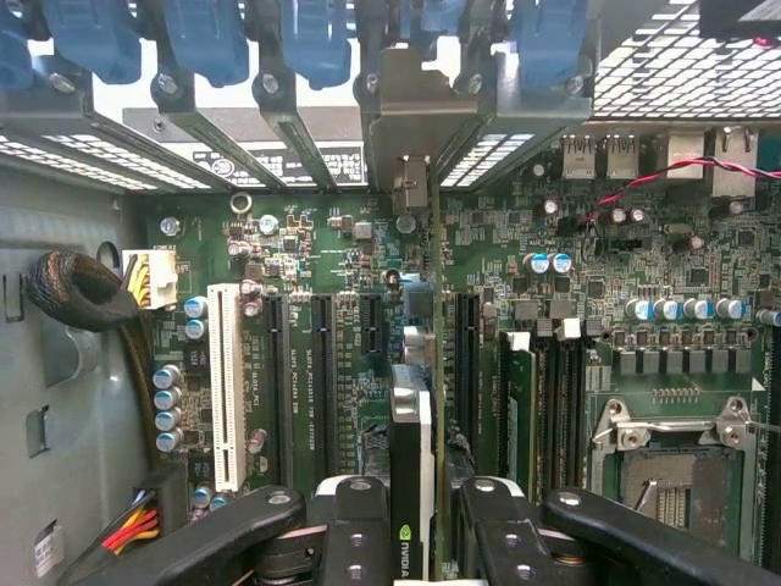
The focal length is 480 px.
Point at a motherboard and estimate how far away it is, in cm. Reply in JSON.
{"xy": [605, 341], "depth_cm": 21.2}
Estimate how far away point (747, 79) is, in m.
0.134
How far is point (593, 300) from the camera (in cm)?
21.1
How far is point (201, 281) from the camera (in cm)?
20.6
